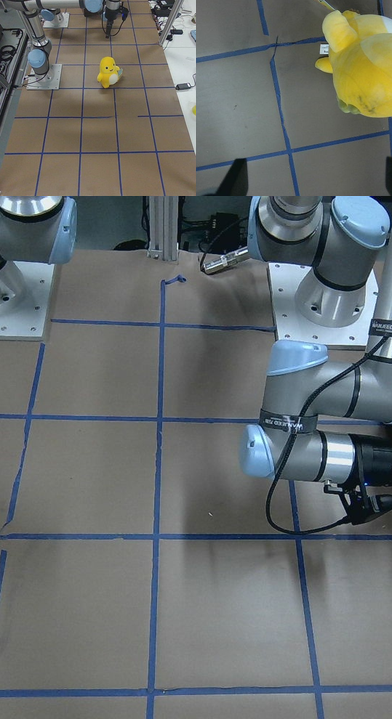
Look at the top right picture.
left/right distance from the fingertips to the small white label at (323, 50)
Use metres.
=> 0.039 meters to the right
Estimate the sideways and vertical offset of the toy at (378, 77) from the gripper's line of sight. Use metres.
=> 0.080 meters to the right, 0.053 meters up
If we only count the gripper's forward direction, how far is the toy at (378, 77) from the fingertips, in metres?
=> 0.105 meters
